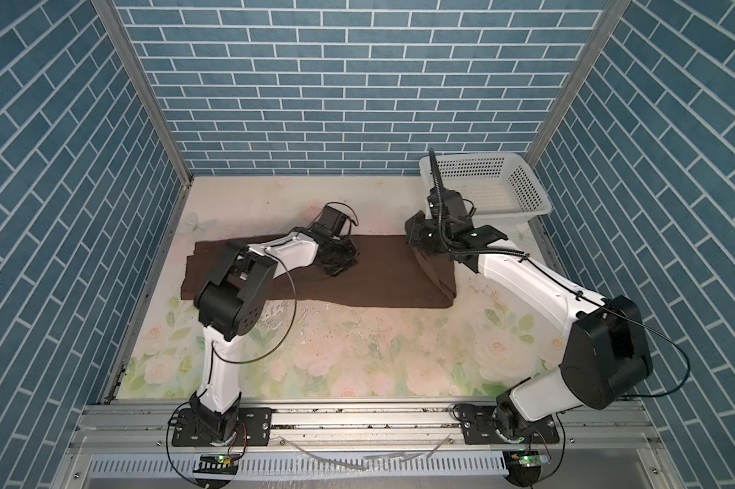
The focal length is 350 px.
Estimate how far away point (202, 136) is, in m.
1.139
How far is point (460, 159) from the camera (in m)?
1.170
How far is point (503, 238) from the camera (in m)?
0.612
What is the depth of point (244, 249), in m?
0.580
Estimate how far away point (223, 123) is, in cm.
109.9
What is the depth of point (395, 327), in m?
0.899
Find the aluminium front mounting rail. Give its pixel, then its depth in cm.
(141, 426), 76.6 cm
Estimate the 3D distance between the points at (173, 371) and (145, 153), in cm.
60.1
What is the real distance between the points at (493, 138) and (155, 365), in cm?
116.0
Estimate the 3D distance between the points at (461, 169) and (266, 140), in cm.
66.1
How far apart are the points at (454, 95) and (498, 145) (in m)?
0.277
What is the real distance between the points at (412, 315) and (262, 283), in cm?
52.0
